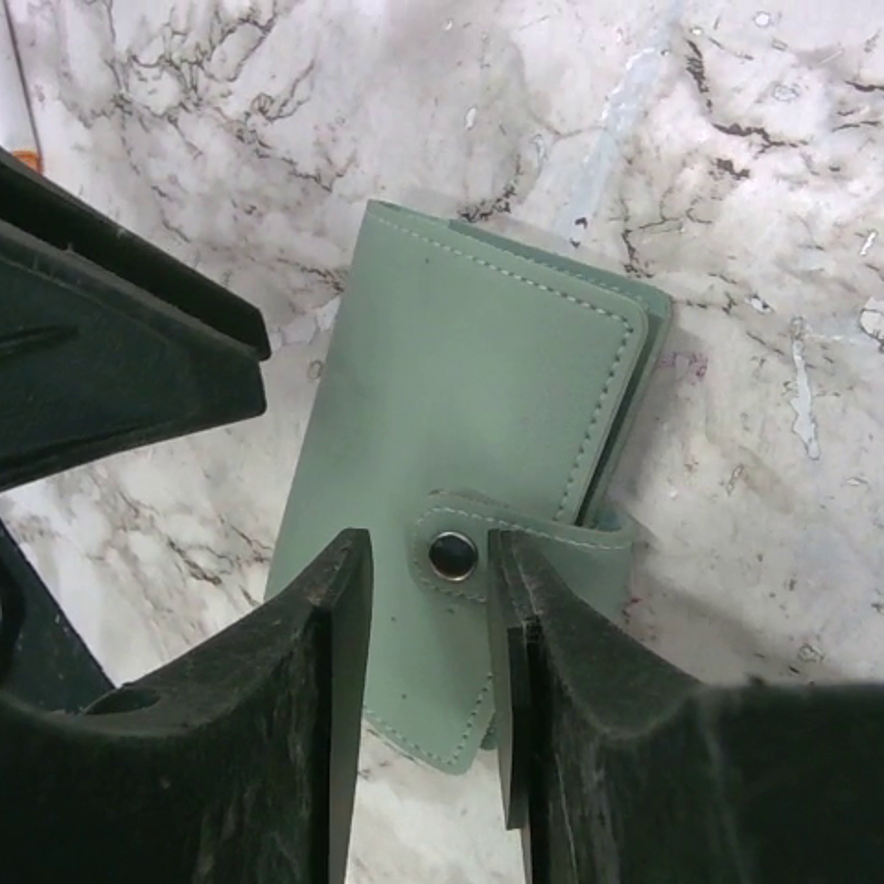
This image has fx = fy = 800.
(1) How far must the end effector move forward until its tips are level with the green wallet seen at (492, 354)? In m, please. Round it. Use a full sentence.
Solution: To be level with the green wallet seen at (492, 354), the gripper must still advance 0.03 meters.
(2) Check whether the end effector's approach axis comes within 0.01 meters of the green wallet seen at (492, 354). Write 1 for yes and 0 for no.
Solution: 0
